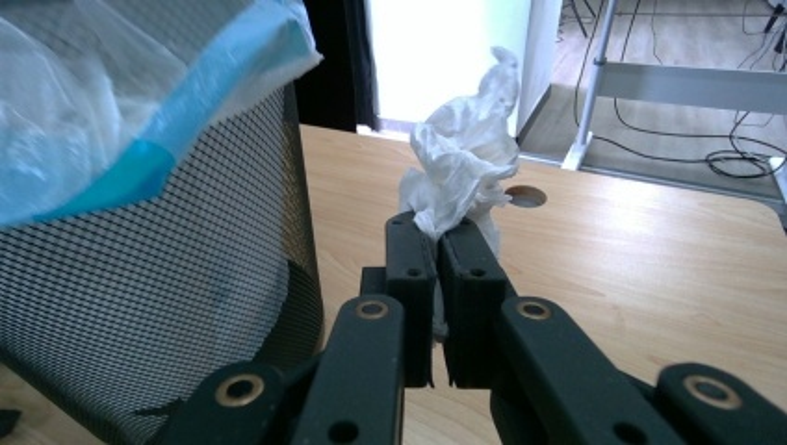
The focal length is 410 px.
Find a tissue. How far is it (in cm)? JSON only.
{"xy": [466, 149], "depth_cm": 11.8}
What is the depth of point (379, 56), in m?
1.844
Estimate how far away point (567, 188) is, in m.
0.495
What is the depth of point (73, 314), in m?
0.177
